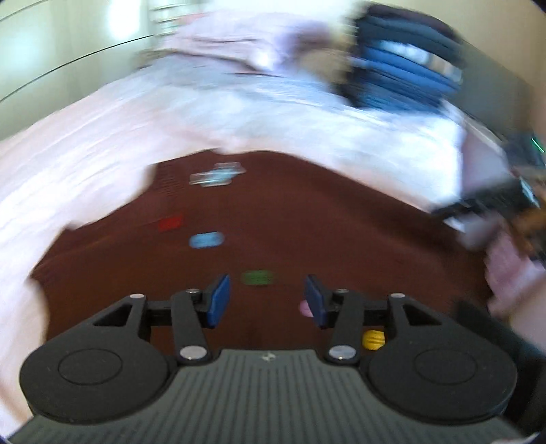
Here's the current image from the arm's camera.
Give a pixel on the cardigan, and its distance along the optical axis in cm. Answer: (273, 222), 29.4 centimetres
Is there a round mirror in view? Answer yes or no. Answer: no
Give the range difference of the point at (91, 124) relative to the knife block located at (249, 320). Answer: knife block not found
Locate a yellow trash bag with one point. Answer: not in frame
